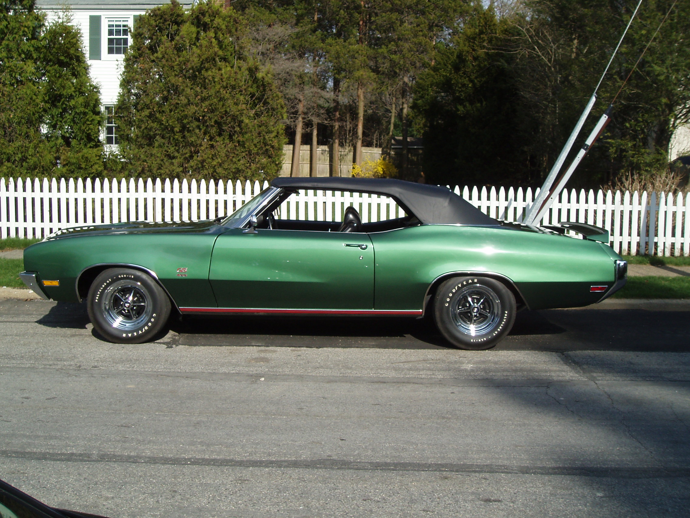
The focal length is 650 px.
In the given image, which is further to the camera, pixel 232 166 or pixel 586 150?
pixel 232 166

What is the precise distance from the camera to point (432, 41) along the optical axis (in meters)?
36.2

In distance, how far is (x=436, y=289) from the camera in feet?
19.8

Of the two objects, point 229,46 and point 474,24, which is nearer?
point 229,46

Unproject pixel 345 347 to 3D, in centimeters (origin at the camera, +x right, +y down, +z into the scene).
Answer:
(0, 83, 614)

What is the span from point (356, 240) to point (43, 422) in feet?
9.70

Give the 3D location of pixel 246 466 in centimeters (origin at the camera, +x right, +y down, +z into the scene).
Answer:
(-54, 114, 358)

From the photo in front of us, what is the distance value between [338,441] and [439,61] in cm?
2629

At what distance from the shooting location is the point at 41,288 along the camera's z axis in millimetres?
6031

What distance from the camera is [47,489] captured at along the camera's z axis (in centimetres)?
326

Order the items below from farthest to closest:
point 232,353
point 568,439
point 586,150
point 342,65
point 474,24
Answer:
point 342,65, point 474,24, point 586,150, point 232,353, point 568,439

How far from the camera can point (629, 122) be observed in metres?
14.3

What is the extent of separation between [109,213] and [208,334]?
774 centimetres

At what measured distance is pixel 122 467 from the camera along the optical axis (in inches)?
139

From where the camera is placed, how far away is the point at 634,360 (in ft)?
19.4

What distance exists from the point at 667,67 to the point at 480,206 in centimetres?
491

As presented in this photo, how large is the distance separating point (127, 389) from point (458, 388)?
2.48m

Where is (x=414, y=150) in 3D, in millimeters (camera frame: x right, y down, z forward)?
(4111, -6386, 38562)

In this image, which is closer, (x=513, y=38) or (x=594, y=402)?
(x=594, y=402)

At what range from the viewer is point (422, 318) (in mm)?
7344

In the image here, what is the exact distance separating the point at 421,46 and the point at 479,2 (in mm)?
6237

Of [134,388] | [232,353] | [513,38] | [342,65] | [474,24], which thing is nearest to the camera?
[134,388]

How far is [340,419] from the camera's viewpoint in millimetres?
4332
